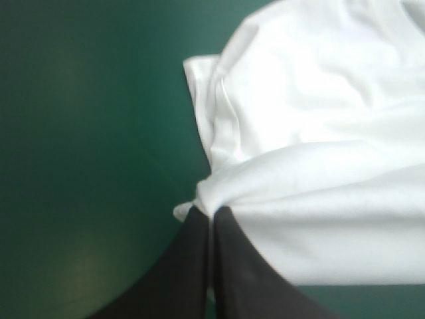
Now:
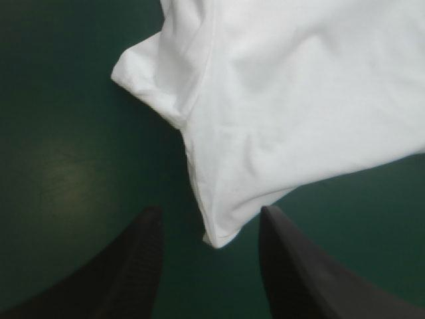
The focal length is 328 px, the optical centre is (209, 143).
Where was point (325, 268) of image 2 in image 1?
on the gripper
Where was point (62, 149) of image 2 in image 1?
out of view
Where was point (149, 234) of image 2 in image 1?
on the gripper
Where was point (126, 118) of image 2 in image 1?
out of view
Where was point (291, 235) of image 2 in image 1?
on the gripper
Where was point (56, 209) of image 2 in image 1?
out of view
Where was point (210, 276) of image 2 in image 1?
out of view
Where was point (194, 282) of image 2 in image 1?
out of view
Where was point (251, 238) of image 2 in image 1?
out of view
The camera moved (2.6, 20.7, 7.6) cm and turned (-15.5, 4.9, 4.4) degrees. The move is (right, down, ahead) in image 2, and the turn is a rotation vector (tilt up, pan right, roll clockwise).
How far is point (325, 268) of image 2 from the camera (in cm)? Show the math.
In image 1: it moves with the camera, so can't triangulate
Depth ≈ 7.8 cm
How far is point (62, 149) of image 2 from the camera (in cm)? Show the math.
In image 1: out of view, so can't triangulate
Depth ≈ 22.8 cm
